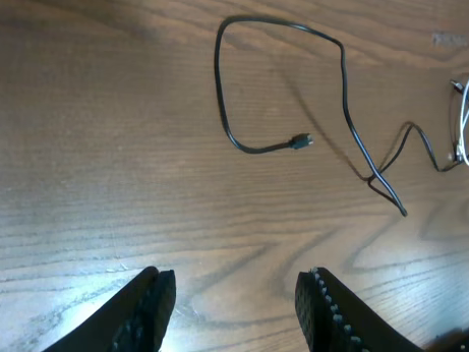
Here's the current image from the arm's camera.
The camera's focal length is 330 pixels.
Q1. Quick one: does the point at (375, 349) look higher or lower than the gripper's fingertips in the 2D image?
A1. lower

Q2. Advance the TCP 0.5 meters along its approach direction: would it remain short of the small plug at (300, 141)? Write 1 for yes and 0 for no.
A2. 0

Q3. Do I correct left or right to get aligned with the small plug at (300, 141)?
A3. right

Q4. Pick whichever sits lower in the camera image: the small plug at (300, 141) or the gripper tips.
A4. the gripper tips

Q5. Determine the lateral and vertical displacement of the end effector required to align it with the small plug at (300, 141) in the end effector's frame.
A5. right by 0.063 meters / down by 0.047 meters

